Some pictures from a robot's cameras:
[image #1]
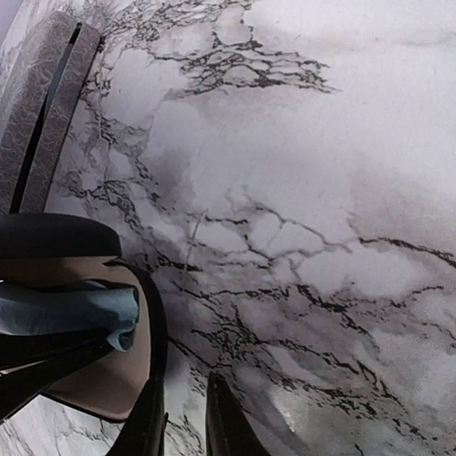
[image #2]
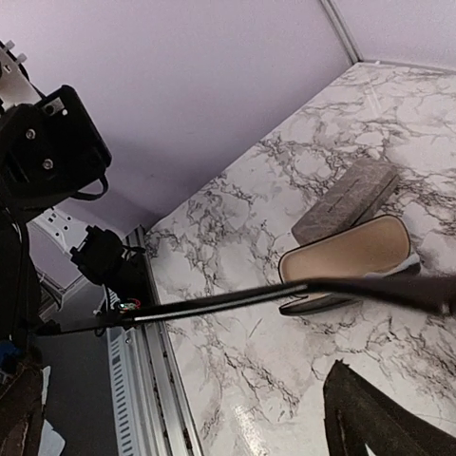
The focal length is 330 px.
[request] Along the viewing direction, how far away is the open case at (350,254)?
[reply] Maybe 33.6 centimetres.
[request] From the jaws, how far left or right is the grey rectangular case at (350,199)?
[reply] Estimate: 21.6 centimetres right.
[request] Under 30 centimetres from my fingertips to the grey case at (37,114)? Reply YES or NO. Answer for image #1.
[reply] YES.
